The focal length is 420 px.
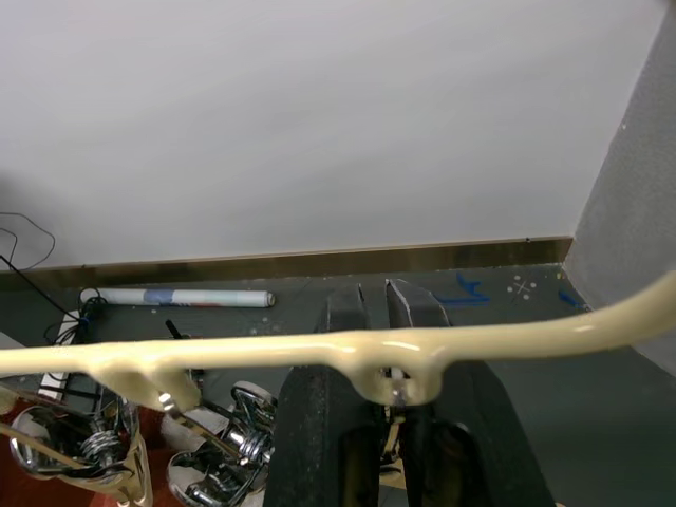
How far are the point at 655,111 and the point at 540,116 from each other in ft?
0.55

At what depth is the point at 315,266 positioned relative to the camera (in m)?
1.06

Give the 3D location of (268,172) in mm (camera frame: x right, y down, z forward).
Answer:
(-142, -160, 844)

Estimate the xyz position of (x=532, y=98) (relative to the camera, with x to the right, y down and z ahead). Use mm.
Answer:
(335, -262, 705)

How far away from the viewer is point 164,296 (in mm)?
1112

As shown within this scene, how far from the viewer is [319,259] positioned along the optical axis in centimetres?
104.0

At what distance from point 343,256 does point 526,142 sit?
1.568 ft

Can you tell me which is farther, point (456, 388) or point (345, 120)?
point (345, 120)

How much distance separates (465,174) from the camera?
2.708 ft

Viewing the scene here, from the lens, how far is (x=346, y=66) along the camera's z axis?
677mm

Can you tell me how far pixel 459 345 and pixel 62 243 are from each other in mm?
1250

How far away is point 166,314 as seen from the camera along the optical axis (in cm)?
110.4

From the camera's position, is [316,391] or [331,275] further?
[331,275]

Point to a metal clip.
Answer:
[396,392]

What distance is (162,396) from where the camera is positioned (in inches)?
2.64

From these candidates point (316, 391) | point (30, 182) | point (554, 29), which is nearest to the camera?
point (316, 391)

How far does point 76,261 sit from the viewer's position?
1129mm

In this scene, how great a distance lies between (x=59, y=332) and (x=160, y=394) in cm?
129.2
